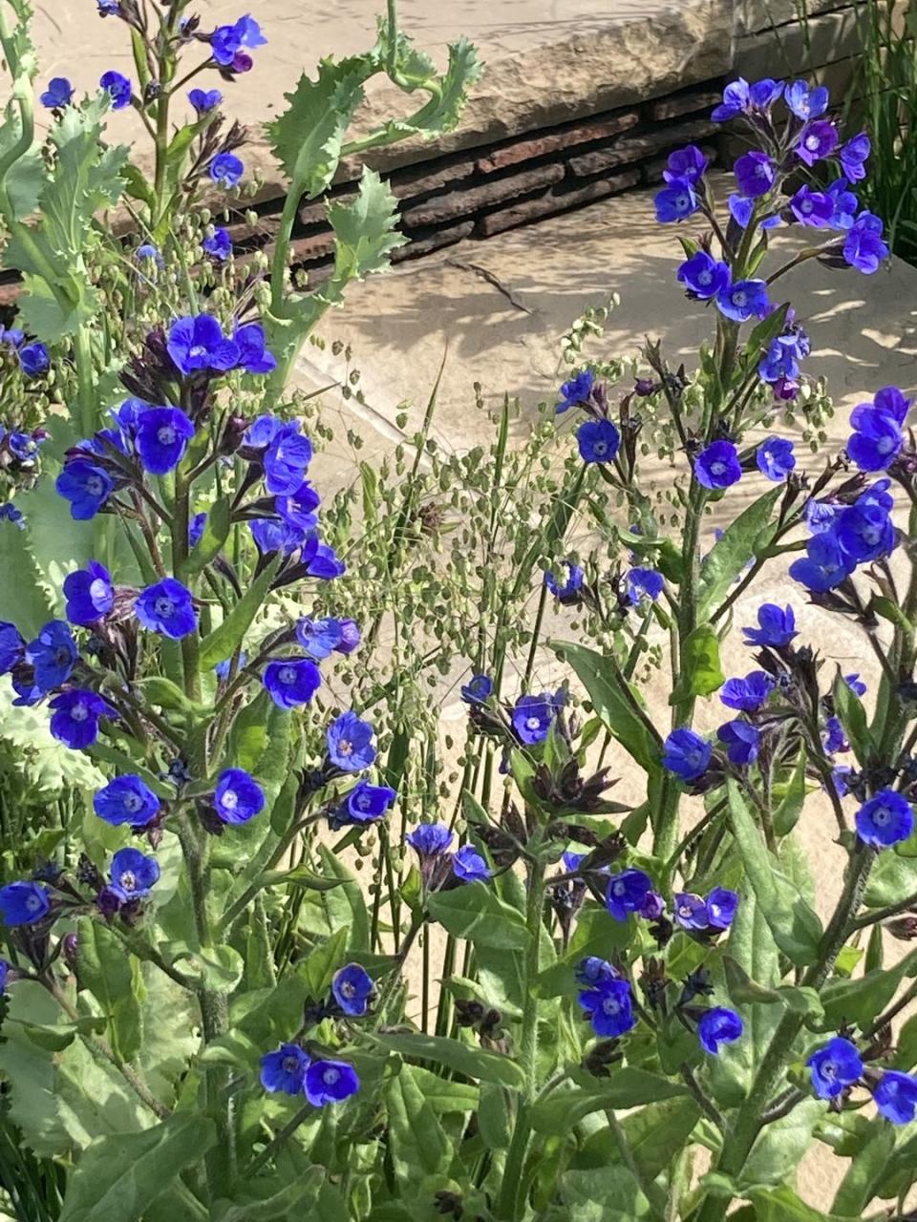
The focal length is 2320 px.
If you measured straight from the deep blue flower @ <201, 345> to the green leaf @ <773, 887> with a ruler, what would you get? My estimate is 9.7 inches.
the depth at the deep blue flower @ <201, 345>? Approximately 26.6 inches.
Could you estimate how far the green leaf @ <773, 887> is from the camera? Maybe 28.9 inches.
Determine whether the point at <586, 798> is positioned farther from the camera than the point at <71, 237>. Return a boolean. False
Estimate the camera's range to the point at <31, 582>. I'd say 36.0 inches.
